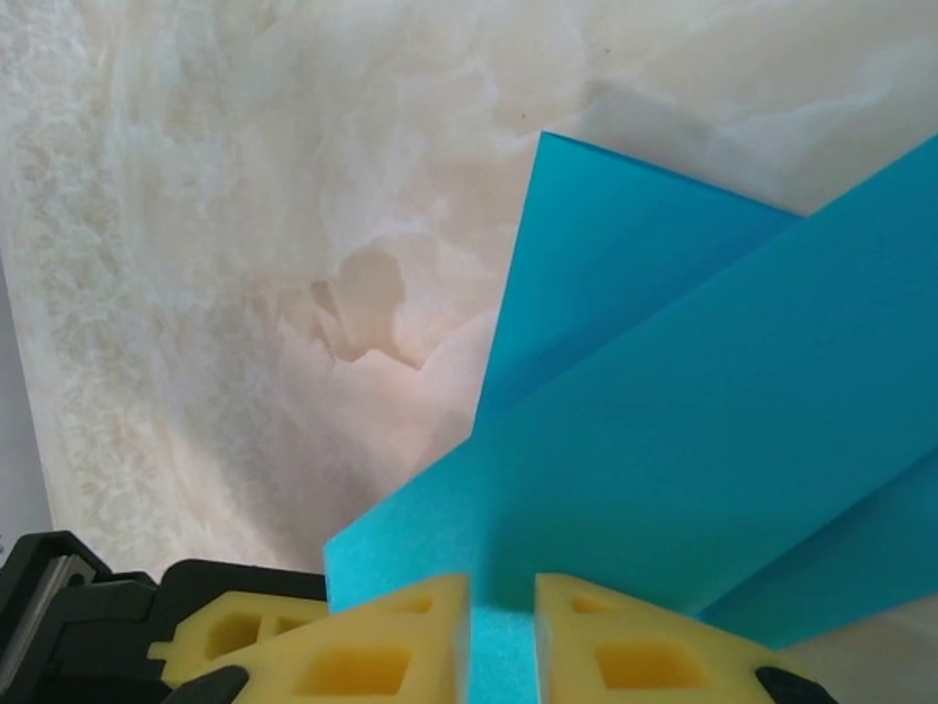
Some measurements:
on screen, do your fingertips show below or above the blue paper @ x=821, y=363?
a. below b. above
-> a
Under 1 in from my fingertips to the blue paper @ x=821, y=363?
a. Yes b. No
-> b
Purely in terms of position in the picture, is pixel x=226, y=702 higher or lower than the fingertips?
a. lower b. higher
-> a
